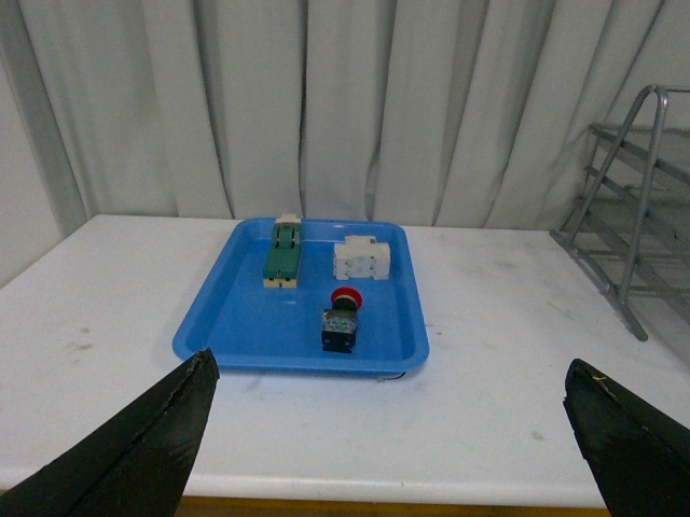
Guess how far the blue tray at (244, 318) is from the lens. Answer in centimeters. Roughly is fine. about 52 cm
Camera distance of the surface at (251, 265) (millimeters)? about 619 mm
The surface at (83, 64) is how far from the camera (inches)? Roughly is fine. about 23 in
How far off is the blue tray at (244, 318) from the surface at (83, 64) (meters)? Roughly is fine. about 0.43 m
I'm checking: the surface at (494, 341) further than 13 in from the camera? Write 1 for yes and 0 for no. 1
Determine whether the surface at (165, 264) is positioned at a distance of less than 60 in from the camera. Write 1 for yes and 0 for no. 1
